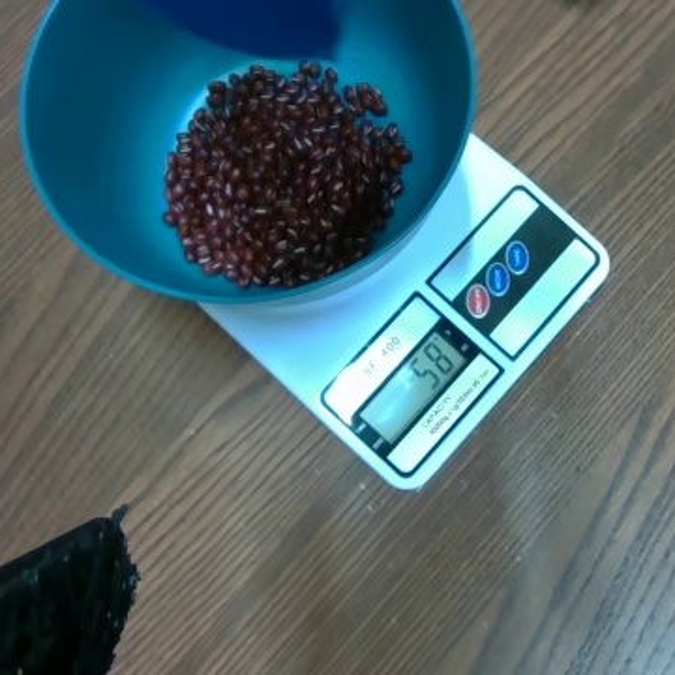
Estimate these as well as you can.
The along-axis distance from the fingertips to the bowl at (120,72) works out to 21.2 centimeters.
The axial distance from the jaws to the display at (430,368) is 17.7 centimeters.
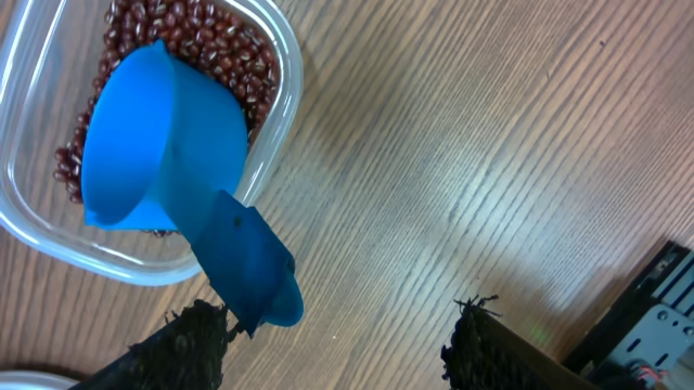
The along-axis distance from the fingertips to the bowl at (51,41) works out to 9.3 centimeters.
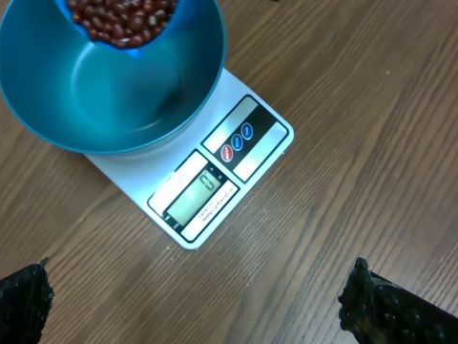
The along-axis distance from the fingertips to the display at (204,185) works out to 17.9 centimeters.
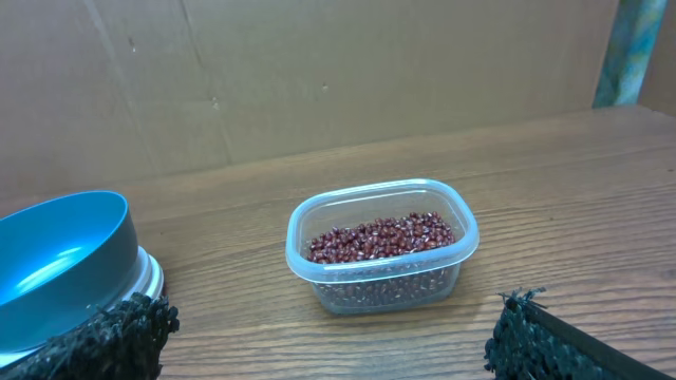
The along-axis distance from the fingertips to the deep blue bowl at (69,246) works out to 23.8 centimeters.
